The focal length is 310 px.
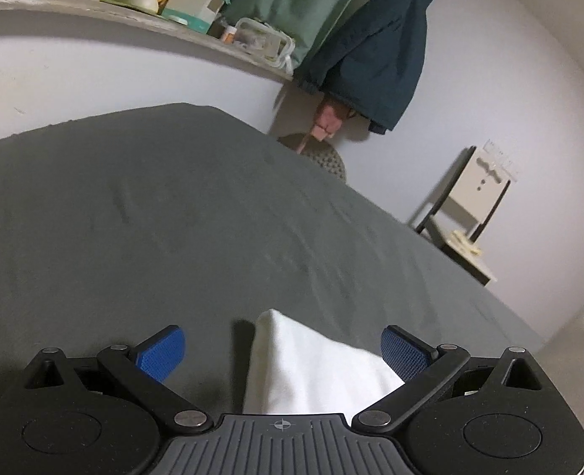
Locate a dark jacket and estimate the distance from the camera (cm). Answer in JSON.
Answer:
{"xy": [375, 45], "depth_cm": 113.4}

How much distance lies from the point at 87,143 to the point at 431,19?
1.841 m

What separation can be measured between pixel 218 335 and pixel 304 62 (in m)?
1.324

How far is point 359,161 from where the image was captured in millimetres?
1773

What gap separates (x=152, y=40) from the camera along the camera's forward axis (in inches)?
14.41

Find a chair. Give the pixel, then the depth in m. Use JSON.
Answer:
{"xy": [467, 209], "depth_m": 1.679}

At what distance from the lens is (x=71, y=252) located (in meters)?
0.170

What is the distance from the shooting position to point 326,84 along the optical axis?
1.267 meters

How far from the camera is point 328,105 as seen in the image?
1.338 metres

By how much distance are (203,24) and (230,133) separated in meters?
0.584

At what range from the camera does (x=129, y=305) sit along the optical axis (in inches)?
6.64

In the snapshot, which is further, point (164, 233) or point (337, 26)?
point (337, 26)

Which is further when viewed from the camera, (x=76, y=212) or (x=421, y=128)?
(x=421, y=128)

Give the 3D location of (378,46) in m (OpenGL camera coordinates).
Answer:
(0.377, 0.830, -1.139)

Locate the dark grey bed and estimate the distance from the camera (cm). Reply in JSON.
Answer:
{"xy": [157, 234], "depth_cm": 23.5}

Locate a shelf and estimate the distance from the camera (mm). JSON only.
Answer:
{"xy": [123, 16], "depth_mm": 261}

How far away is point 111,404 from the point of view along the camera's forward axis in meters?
0.058

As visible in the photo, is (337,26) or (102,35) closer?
(102,35)

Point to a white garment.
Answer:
(308, 373)

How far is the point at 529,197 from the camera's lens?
1636 millimetres

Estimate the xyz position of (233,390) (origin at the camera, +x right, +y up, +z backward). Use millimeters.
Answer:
(-34, -89, -165)

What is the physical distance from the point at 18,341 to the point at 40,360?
0.230 feet
